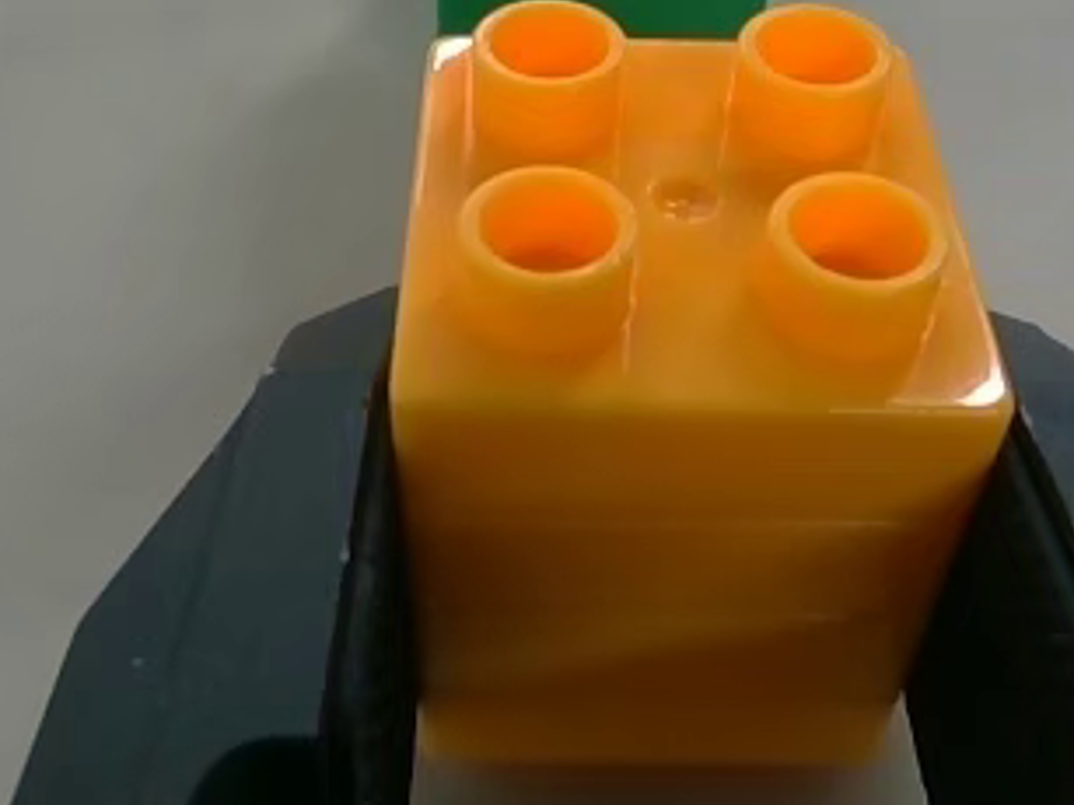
Q: For this image, determine the depth of the orange-yellow cube at (701, 390). I need it in cm. Tell me briefly.
A: The camera sees the orange-yellow cube at (701, 390) at a depth of 7.0 centimeters.
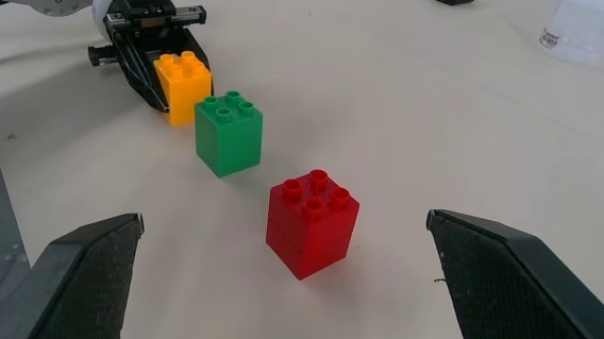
Q: For this image, determine the depth of the red cube at (313, 212). I need it in cm. Tell me briefly.
A: The camera sees the red cube at (313, 212) at a depth of 18.7 centimeters.
